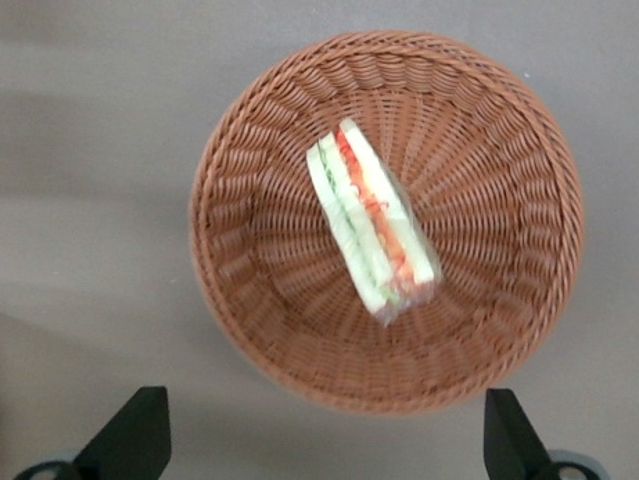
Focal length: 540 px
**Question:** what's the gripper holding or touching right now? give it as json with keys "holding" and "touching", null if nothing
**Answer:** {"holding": null, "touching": null}

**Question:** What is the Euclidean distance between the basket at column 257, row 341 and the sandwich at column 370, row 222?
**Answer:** 15.1 centimeters

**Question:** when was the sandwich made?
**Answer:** i can't tell that from the photo.

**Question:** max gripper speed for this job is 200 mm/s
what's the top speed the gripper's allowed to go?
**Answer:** 200 mm/s

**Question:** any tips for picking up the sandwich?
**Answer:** grip it gently, don't squash it

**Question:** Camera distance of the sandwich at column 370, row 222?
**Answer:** 35.1 centimeters

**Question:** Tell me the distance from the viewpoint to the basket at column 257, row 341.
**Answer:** 43.7 centimeters

